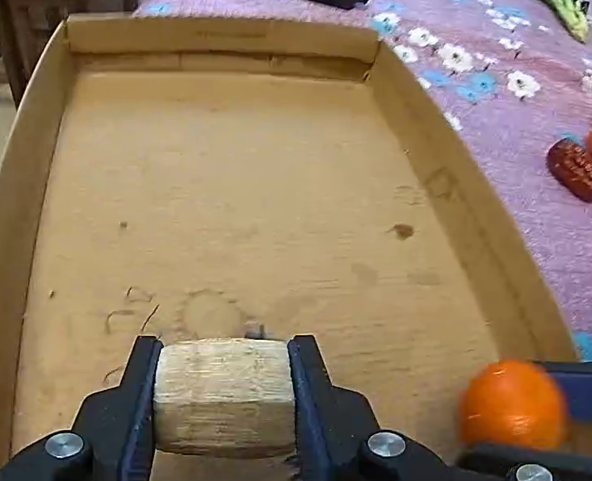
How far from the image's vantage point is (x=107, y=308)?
0.177 meters

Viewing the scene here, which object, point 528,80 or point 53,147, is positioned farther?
point 528,80

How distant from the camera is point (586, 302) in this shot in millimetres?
228

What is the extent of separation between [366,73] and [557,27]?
1.111ft

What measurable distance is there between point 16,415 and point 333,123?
0.224 metres

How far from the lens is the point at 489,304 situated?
8.36 inches

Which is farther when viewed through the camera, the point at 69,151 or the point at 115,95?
the point at 115,95

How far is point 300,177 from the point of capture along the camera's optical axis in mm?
246

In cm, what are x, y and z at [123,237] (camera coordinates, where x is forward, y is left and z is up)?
(19.9, 7.2, 0.1)

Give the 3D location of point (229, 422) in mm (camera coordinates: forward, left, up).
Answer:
(100, 13, -39)

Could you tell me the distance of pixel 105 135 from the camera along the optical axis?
240 mm

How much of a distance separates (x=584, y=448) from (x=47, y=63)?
297 mm

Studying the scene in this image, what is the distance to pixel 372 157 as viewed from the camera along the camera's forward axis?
0.891 ft

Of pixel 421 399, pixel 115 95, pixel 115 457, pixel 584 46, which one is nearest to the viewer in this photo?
pixel 115 457

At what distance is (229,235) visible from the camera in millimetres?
211

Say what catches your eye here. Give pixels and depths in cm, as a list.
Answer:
- green vegetable (558, 3): 49.8 cm
- red date (576, 169): 27.6 cm
- cardboard tray (5, 209): 16.4 cm

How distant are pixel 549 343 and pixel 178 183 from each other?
0.583 ft

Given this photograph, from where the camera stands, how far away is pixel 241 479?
146mm
